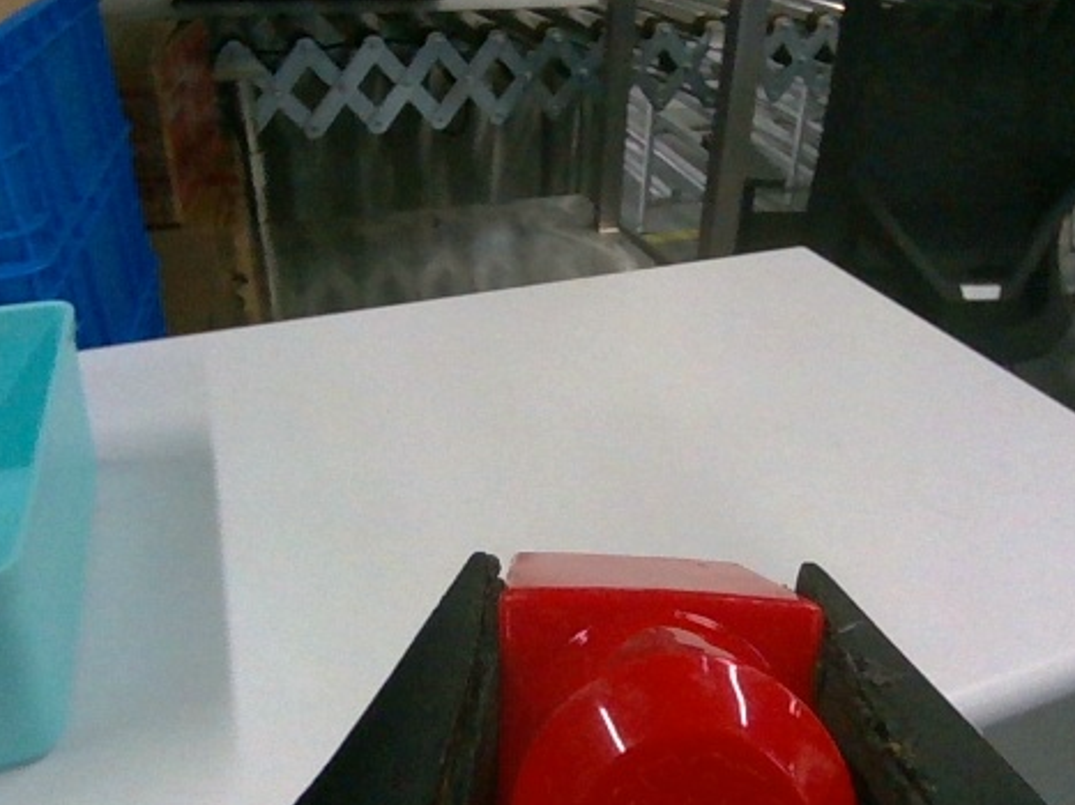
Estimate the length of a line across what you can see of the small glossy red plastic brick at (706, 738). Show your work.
Actual size: about 2.7 cm
Opposite edges: (500, 738), (829, 738)
Apparent size = 829 - 500 = 329 px
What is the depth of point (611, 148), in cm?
152.9
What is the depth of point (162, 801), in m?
0.368
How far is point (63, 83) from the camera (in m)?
0.776
